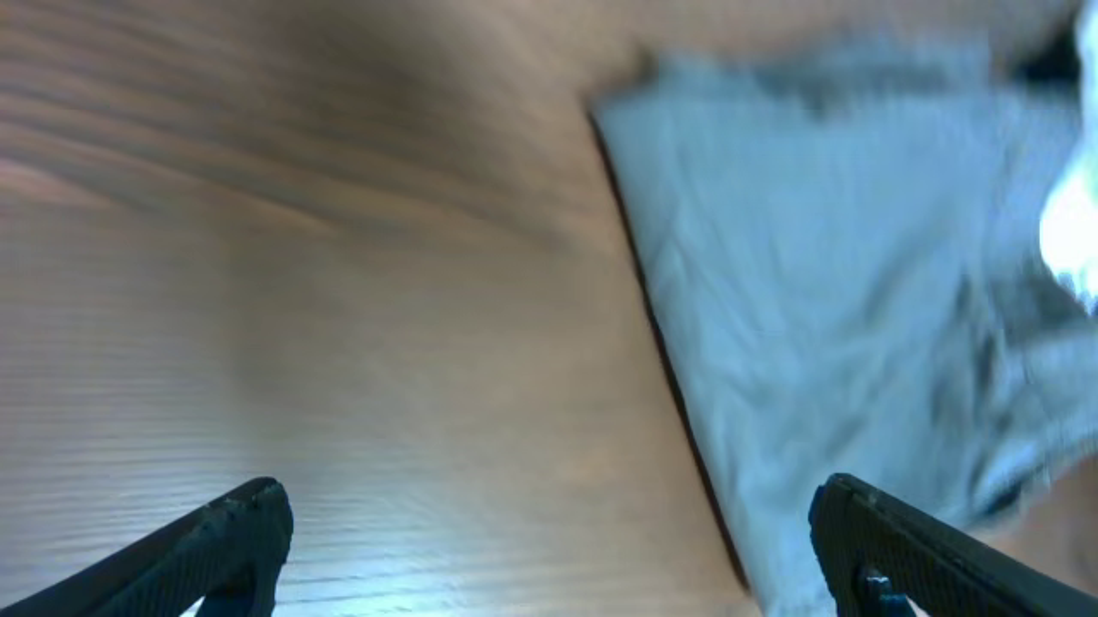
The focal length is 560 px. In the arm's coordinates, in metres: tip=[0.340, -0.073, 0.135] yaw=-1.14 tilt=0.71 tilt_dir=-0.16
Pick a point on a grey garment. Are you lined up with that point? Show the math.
Grey garment: pixel (882, 341)
Where the gripper would land if lowered straight down: (394, 428)
Offset right in the picture ~ 0.287 m
Offset up in the picture ~ 0.044 m
Picture right, in the arm's axes = (cos(yaw), sin(yaw)) = (cos(-1.14), sin(-1.14)) = (0.418, -0.909)
Picture up, in the arm's axes = (-sin(yaw), cos(yaw)) = (0.909, 0.418)
Move = offset right * picture right + offset up * picture up = 0.287 * (0.418, -0.909) + 0.044 * (0.909, 0.418) = (0.160, -0.242) m
Goal = tip + move = (0.340, -0.073) + (0.160, -0.242) = (0.500, -0.315) m
Length of the move = sqrt(0.160**2 + (-0.242)**2) = 0.290 m
Lined up (within 0.02 m)? 0.290 >= 0.02, so no
